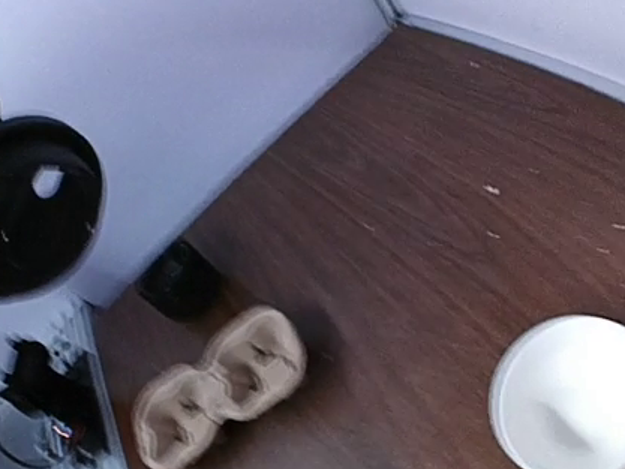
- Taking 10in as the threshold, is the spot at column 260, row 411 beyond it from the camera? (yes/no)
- yes
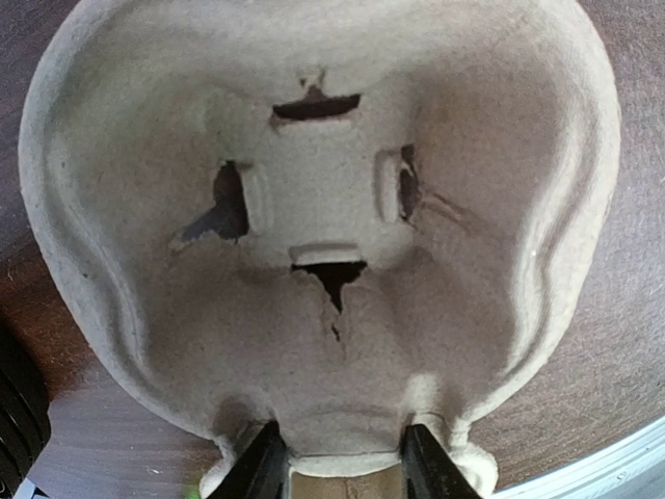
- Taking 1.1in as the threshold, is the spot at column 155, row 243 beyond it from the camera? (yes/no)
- yes
